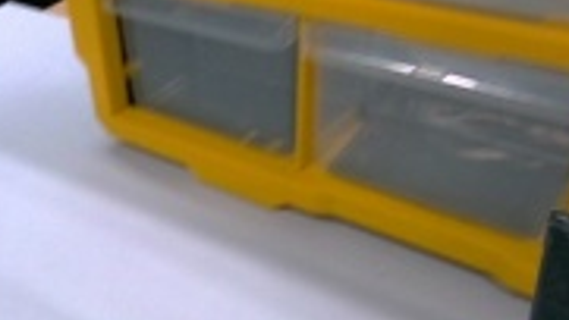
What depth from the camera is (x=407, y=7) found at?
27.8 cm

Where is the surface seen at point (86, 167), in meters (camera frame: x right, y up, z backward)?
(-0.118, -0.005, -0.394)

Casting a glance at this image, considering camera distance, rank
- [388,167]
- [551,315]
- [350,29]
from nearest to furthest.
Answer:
[551,315] < [350,29] < [388,167]

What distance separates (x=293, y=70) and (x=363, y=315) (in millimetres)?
114

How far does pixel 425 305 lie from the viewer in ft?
1.012

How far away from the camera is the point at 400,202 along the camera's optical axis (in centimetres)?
32.7

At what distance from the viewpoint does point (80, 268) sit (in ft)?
1.060

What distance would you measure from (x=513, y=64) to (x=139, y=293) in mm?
182

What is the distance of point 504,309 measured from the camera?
0.307 metres

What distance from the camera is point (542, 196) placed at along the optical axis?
29.2cm

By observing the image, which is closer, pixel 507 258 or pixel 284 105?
pixel 507 258

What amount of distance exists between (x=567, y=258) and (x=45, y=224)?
0.997 ft

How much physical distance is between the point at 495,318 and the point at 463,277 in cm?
2.5

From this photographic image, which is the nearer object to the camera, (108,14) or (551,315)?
(551,315)

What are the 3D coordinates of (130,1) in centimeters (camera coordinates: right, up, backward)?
(-7.9, 8.1, -34.6)

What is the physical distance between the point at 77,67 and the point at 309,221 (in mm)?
245

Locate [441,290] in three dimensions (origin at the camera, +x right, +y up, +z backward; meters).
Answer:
(0.068, -0.058, -0.316)

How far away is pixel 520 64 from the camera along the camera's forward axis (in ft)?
0.869

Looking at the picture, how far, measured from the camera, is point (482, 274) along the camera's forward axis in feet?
1.066

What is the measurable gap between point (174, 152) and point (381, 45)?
0.141m

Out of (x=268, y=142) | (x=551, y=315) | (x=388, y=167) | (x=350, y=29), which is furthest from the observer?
(x=268, y=142)

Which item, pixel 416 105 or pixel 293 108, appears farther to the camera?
pixel 293 108

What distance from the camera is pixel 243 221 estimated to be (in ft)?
1.165
